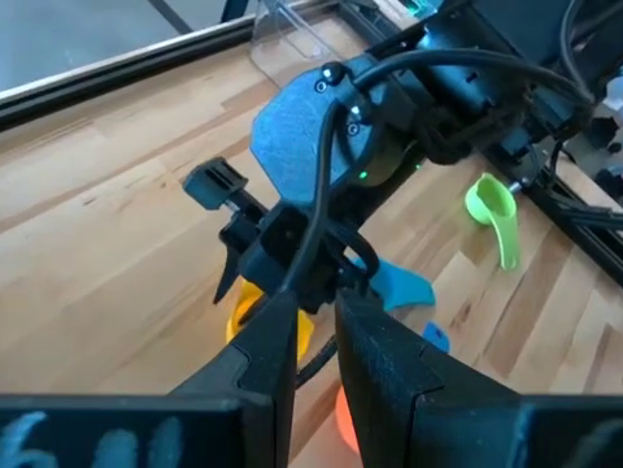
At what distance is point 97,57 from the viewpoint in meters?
1.512

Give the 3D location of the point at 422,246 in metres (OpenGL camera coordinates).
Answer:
(0.139, -0.016, -0.543)

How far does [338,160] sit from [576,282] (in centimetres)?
57.8

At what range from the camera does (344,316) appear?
9.5cm

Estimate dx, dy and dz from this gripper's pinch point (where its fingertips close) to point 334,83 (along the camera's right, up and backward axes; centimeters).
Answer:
(0.8, 9.2, -9.4)

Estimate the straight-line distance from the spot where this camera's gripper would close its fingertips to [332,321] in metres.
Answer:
0.335

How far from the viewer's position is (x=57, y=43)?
1470 mm

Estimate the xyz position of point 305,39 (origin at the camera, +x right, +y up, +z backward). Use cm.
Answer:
(-0.9, 26.6, -57.8)

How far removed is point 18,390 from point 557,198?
28.86 inches

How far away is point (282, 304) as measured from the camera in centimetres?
9.5

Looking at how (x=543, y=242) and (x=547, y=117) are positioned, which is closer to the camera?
(x=547, y=117)

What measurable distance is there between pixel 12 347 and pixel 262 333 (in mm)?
328

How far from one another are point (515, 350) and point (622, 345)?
0.677ft

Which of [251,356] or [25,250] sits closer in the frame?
[251,356]

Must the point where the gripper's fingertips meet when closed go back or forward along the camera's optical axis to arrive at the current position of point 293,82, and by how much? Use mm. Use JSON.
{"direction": "forward", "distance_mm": 103}

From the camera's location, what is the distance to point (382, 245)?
51.6 centimetres

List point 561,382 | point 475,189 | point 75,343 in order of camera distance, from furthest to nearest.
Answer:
point 475,189
point 561,382
point 75,343

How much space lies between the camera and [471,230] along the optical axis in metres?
0.597

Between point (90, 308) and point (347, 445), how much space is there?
10.18 inches

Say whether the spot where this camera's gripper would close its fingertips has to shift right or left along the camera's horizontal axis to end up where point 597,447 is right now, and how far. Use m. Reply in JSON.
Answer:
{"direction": "right", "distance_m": 0.023}

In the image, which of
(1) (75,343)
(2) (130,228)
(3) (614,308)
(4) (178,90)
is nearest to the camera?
(1) (75,343)

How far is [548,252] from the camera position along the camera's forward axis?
646 mm

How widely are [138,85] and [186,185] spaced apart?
253 millimetres

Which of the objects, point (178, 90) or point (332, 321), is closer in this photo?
point (332, 321)

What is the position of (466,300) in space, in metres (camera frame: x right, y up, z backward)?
(0.190, -0.083, -0.531)

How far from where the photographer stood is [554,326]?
573mm

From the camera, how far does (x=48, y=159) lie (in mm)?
391
